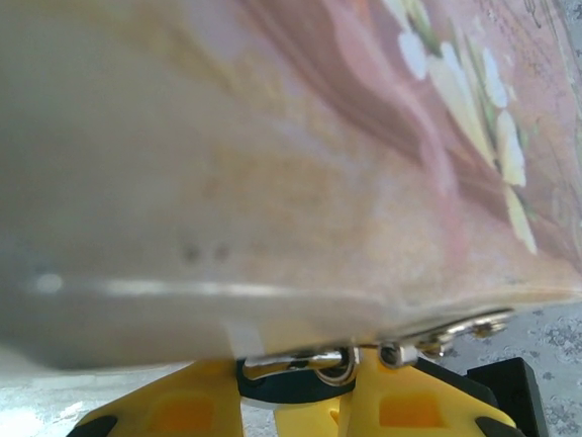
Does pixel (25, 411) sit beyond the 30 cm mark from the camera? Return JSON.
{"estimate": false}
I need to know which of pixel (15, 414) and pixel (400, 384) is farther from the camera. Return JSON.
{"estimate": "pixel (15, 414)"}
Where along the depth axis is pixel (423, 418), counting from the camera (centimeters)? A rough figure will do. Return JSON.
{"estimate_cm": 6}
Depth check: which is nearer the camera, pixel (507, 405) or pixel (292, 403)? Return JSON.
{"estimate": "pixel (292, 403)"}
